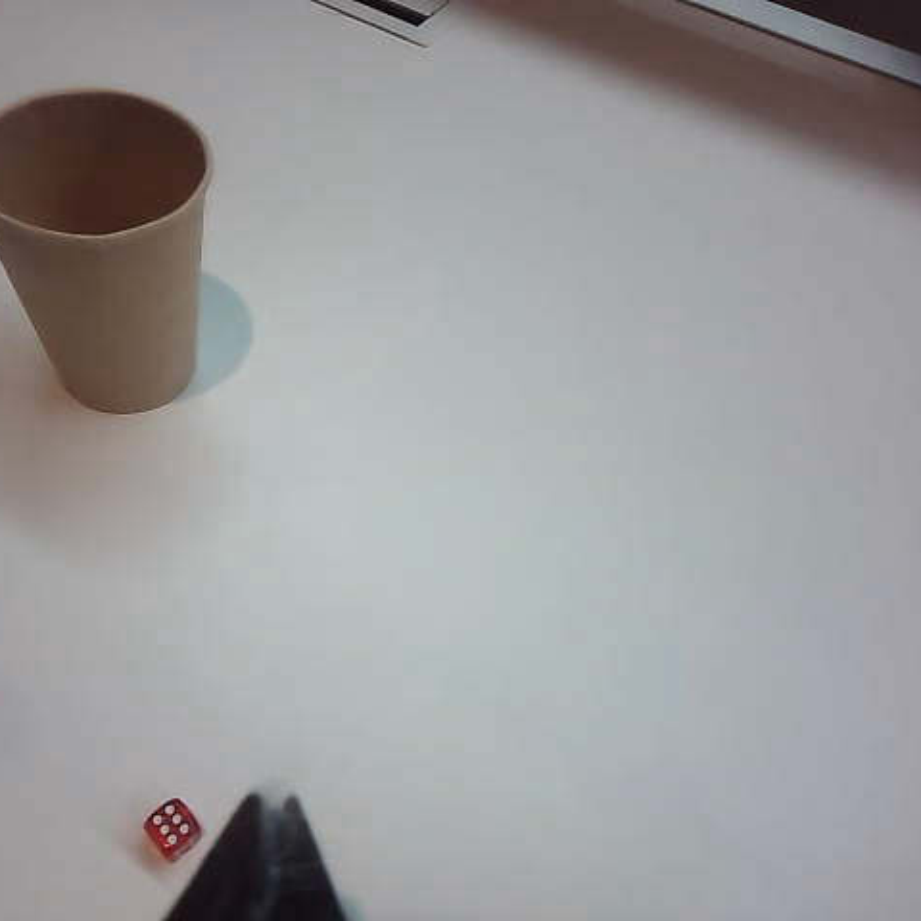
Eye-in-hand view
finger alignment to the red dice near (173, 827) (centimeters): 4.1 to the left, 12.7 down
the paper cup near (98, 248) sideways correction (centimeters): 6.9 to the left
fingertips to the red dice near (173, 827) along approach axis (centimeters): 8.6
